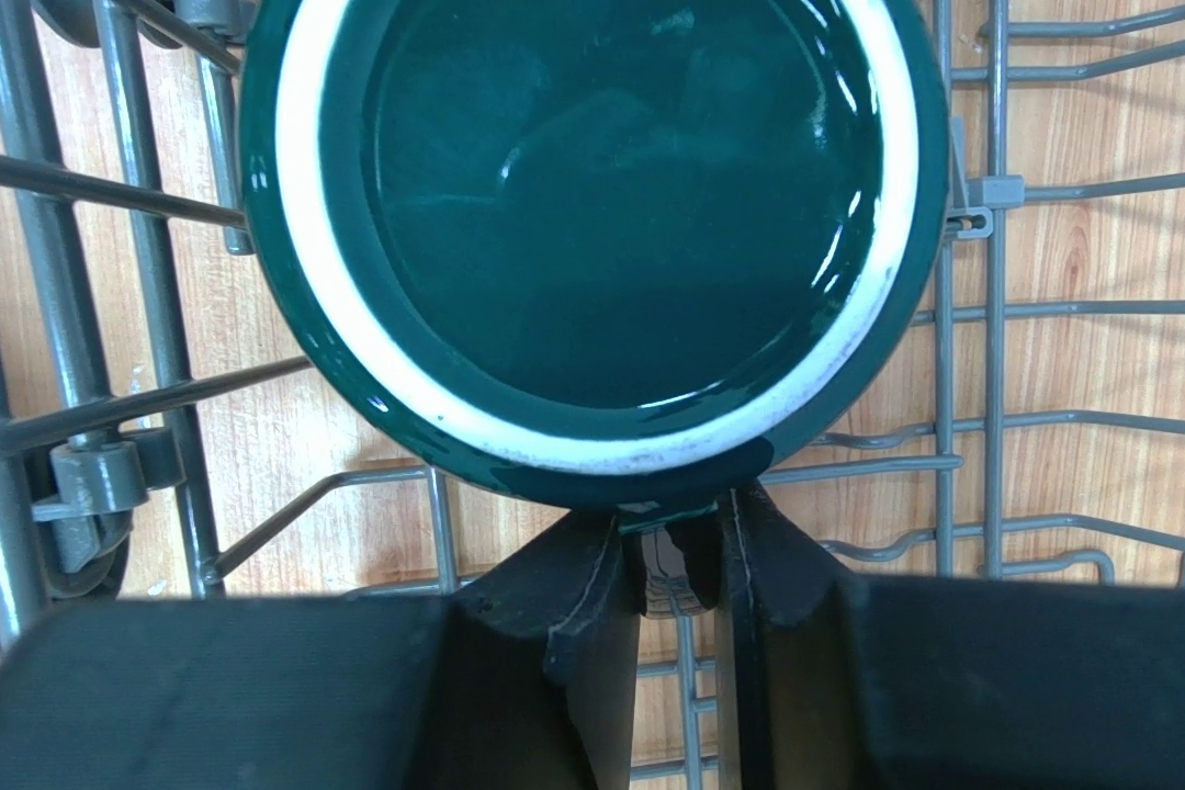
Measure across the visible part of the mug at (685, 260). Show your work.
Real size: about 9.0 cm
Opposite edges: (260, 260), (933, 260)
Apparent size = 933 - 260 = 673 px
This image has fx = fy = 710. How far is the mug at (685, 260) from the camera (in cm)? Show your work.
Distance from the camera = focal length * real size / apparent size = 710 * 9.0 / 673 = 9.5 cm
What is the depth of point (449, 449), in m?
0.095
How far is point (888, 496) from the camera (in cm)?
18.9
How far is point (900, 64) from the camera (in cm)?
9.5
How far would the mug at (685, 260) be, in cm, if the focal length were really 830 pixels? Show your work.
Distance from the camera = focal length * real size / apparent size = 830 * 9.0 / 673 = 11.1 cm
